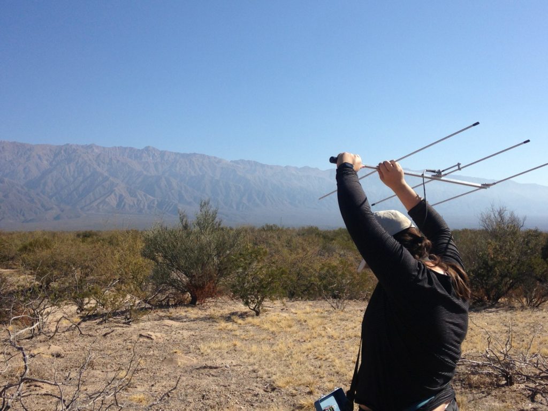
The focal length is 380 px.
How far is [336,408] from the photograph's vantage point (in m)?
1.71

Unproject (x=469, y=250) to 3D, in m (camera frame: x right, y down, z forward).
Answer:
(6.99, 1.62, 13.76)

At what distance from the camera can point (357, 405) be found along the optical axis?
15.6ft

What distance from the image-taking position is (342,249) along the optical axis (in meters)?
20.4

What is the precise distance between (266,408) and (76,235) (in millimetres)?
26353

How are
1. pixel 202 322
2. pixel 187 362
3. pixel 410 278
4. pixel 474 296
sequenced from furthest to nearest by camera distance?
pixel 474 296
pixel 202 322
pixel 187 362
pixel 410 278

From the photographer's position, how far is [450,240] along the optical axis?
1.95 meters

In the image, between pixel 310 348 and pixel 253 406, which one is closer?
pixel 253 406

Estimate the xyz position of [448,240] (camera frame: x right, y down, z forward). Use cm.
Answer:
(89, 18, 195)

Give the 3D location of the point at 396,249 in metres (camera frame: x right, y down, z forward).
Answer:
(0.44, 0.16, 1.39)

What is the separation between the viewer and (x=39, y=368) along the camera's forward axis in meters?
5.27

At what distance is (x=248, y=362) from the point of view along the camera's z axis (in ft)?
19.8

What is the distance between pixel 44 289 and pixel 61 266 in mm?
7146

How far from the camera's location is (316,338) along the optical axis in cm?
739

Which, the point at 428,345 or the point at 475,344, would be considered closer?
the point at 428,345

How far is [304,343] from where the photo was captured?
7070 millimetres

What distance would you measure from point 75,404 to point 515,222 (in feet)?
63.9

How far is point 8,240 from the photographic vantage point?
19828 mm

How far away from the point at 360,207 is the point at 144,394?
437 cm

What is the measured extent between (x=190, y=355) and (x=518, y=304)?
385 inches

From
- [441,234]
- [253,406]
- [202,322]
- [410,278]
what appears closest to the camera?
[410,278]

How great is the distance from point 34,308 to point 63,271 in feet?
25.5
